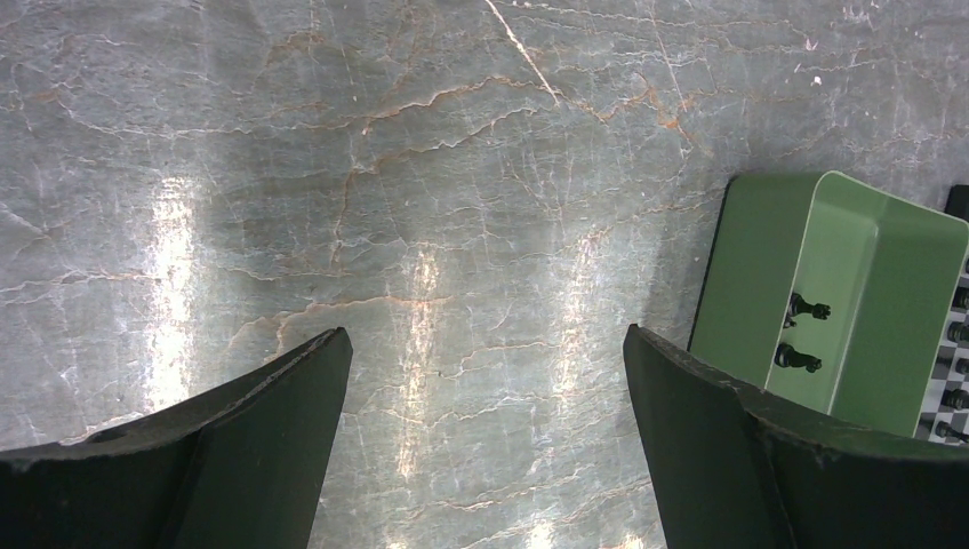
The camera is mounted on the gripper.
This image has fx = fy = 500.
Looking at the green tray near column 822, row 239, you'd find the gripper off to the left in this shot.
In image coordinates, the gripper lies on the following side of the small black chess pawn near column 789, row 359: left.
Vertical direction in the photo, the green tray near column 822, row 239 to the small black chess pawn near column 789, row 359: down.
